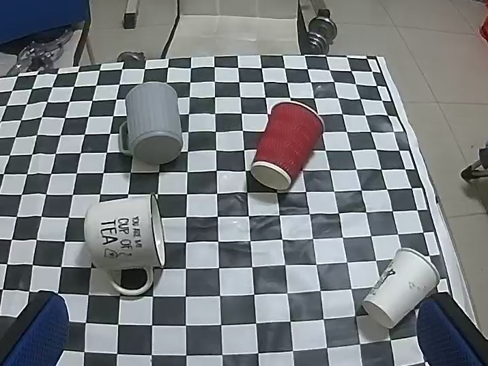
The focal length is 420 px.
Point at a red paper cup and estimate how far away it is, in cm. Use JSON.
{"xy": [292, 132], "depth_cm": 60.6}
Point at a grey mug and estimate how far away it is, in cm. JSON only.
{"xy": [151, 138], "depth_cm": 59.7}
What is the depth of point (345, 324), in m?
0.522
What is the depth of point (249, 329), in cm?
51.3
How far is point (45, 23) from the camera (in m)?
1.266
